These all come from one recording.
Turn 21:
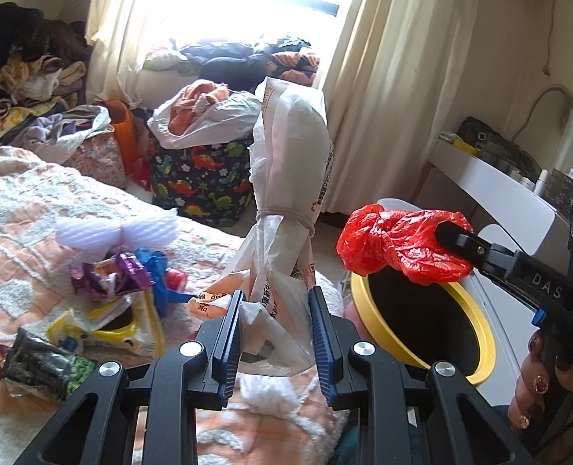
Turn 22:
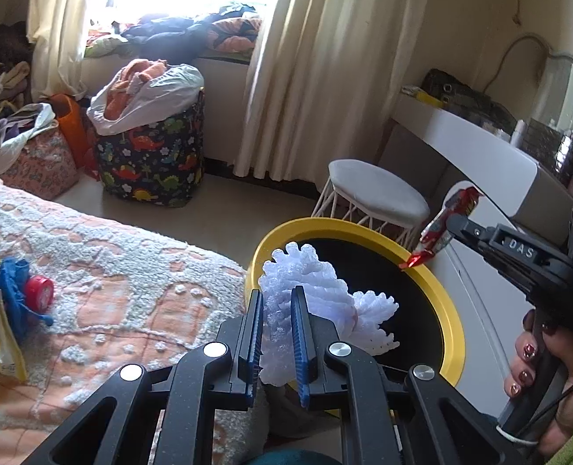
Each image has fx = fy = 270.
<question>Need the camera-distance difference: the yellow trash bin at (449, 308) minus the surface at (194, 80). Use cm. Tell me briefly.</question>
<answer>Looks like -61.8 centimeters.</answer>
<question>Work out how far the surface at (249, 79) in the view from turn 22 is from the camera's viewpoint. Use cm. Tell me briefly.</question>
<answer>Roughly 102.2 centimeters from the viewpoint.</answer>
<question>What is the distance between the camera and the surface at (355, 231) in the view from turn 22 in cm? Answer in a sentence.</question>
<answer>Its depth is about 36.2 centimeters.</answer>
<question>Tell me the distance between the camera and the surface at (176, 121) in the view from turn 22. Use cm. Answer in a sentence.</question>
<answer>I'd say 88.6 centimeters.</answer>
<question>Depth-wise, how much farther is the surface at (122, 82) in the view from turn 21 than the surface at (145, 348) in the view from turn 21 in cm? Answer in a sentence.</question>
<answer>Depth difference is 97.3 centimeters.</answer>
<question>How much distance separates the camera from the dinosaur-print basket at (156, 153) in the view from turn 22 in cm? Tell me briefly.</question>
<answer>Approximately 90.9 centimeters.</answer>
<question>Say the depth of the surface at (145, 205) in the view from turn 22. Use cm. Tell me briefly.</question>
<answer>Around 108.2 centimeters.</answer>
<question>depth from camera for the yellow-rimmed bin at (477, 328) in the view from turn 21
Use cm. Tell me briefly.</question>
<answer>Around 33.9 centimeters.</answer>
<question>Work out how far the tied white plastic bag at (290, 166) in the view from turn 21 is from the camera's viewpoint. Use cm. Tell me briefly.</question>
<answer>Roughly 13.9 centimeters from the viewpoint.</answer>
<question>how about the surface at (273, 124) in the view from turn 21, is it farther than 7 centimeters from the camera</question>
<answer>yes</answer>
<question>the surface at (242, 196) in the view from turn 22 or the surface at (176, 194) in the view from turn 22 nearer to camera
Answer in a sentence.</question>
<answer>The surface at (176, 194) in the view from turn 22 sits closer.</answer>
